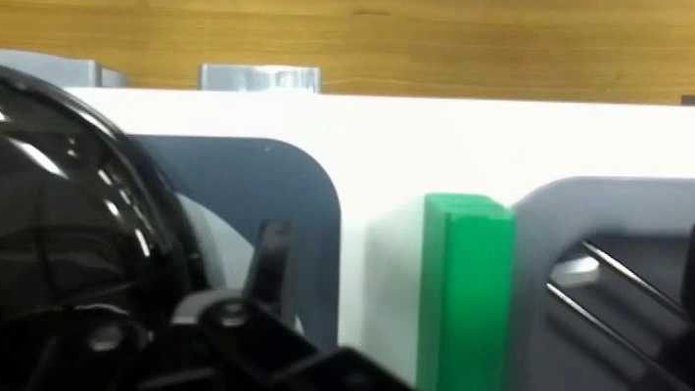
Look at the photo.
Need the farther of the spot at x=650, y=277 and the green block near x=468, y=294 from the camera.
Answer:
spot at x=650, y=277
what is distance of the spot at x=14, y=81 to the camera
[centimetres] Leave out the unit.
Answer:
16.1
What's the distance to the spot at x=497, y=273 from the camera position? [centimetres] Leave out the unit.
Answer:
15.2
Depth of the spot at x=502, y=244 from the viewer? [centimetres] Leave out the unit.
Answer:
15.1
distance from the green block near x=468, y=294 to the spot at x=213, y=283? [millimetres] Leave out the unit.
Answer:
61
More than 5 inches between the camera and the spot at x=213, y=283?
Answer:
Yes
